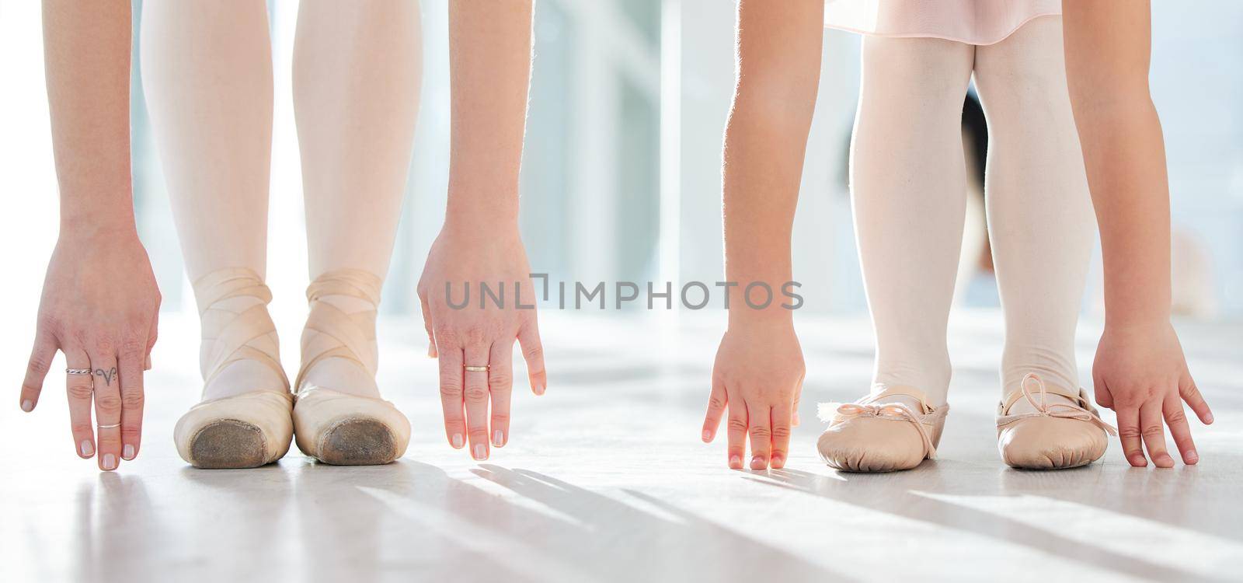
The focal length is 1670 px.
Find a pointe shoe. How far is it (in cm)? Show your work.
Pixel: (242, 410)
Edge pixels: (235, 468), (238, 269)
Span in the image = sqrt((238 - 235)^2 + (468 - 269)^2) = 199 px
Physical span: about 14.5 cm
Depth = focal length * physical span / span in the image = 1670 * 14.5 / 199 = 121.7 cm
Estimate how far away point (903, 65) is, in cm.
136.9
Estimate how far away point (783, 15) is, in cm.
120.2
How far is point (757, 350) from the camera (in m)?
1.19
